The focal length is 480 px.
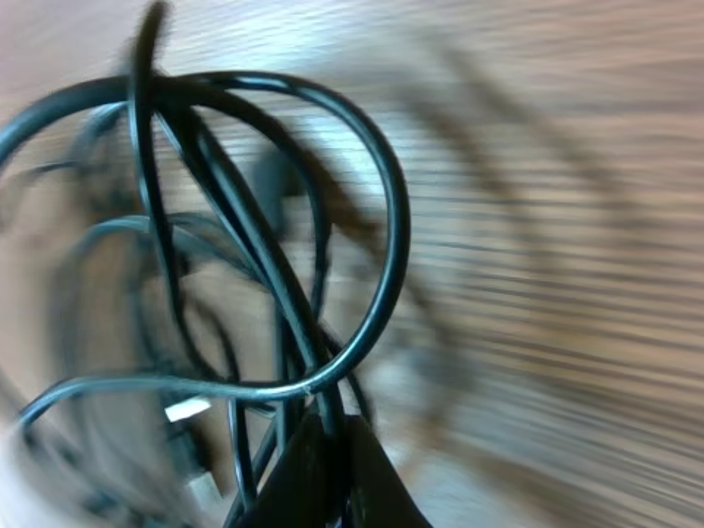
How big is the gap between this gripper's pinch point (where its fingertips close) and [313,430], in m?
0.01

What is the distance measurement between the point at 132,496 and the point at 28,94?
8.49 inches

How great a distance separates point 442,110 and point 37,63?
228mm

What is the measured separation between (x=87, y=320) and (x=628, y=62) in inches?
9.60

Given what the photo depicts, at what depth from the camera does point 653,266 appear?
8.8 centimetres

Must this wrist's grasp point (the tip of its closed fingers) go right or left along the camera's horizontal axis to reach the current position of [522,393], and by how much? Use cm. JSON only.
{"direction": "right", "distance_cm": 4.1}

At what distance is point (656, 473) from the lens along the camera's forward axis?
92 mm

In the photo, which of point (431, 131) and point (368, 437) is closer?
point (368, 437)

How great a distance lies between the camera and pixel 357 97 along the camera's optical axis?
4.79 inches

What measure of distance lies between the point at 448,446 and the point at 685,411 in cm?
5.2

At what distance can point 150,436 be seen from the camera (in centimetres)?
21.0

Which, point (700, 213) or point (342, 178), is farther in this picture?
point (342, 178)

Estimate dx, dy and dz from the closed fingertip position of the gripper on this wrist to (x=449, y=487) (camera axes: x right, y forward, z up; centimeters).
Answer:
(2.8, 2.6, -2.2)

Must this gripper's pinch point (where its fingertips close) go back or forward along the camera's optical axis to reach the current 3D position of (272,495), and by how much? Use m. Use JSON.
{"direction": "back", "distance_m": 0.033}

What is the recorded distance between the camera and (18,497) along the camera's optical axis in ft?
1.16

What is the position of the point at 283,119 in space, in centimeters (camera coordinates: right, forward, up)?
(-2.0, 13.7, 4.2)

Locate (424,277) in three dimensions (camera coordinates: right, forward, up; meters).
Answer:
(0.018, 0.117, -0.003)

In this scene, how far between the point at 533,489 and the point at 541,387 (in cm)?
2.4

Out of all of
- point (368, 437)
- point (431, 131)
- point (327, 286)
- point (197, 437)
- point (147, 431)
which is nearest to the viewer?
point (368, 437)

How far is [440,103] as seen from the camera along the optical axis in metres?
0.11

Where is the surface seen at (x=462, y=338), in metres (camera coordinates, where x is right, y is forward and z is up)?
(0.026, 0.113, -0.017)

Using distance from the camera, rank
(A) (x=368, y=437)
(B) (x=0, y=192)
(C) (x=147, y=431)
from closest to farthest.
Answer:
(A) (x=368, y=437) → (C) (x=147, y=431) → (B) (x=0, y=192)

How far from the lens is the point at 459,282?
111mm

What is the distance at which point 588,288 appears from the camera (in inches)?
3.75

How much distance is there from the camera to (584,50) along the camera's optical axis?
0.295 feet

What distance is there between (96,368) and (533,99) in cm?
23.3
